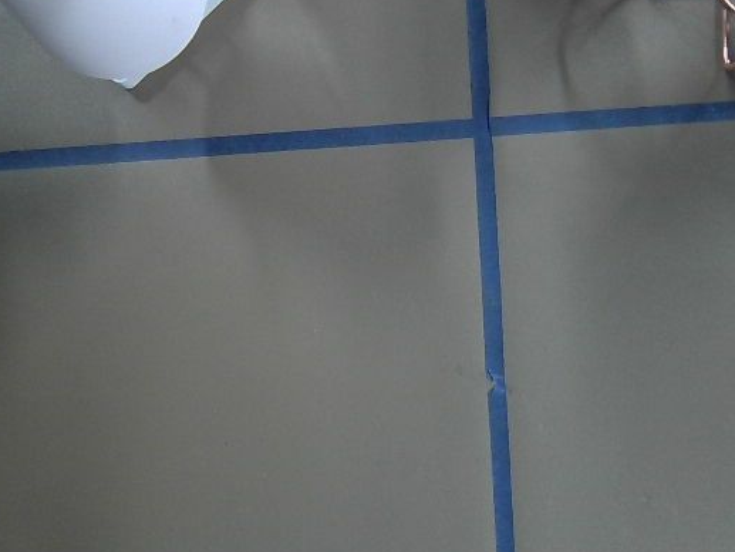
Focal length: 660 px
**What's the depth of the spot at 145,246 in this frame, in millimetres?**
It's 348 millimetres away.

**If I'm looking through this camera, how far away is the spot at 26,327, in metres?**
The spot at 26,327 sits about 0.349 metres away.

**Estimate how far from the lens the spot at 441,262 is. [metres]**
That's 0.350 metres.

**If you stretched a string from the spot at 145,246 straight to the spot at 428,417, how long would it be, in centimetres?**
Roughly 17.6 centimetres in a straight line.

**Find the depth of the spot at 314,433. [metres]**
Its depth is about 0.354 metres.

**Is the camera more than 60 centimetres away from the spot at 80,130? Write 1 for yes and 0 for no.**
0

